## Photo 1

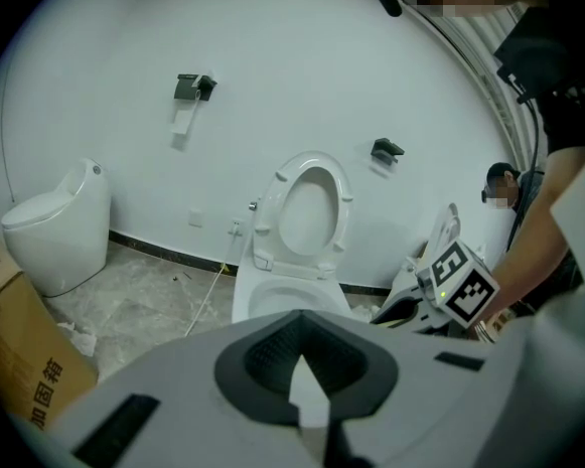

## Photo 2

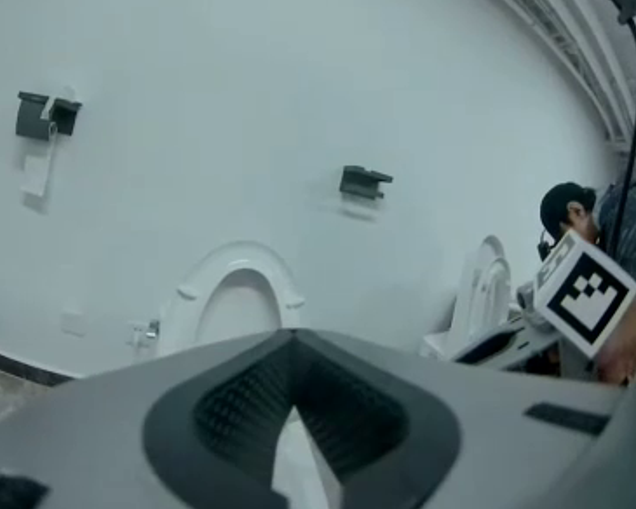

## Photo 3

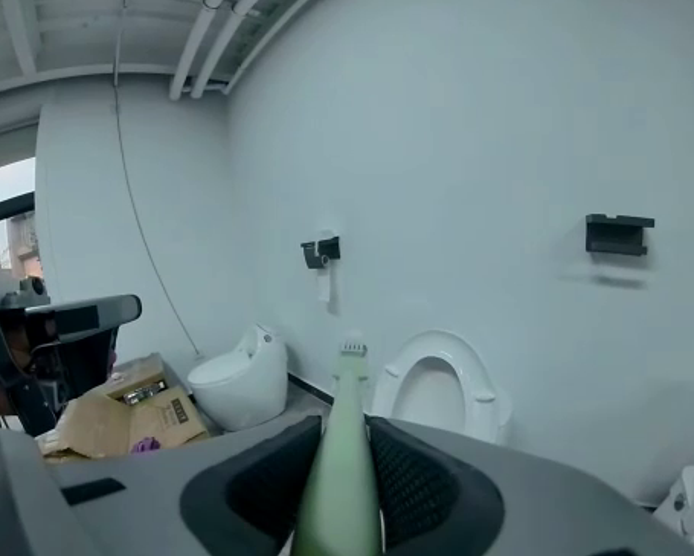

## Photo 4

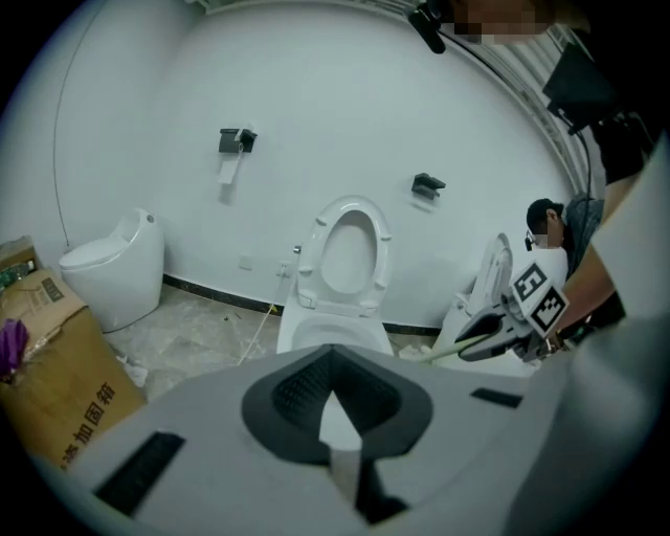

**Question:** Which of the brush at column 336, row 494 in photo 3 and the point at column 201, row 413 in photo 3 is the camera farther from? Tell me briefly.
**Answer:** Probably the point at column 201, row 413 in photo 3.

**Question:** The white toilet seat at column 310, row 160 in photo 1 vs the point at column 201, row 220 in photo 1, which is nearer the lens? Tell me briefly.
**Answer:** the white toilet seat at column 310, row 160 in photo 1

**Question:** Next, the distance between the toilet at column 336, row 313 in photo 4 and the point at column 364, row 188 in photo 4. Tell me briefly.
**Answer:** The distance is about 0.693 metres.

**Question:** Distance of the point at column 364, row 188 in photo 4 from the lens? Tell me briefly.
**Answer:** 0.837 metres from the camera.

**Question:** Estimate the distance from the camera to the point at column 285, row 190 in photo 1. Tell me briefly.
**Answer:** About 0.489 metres.

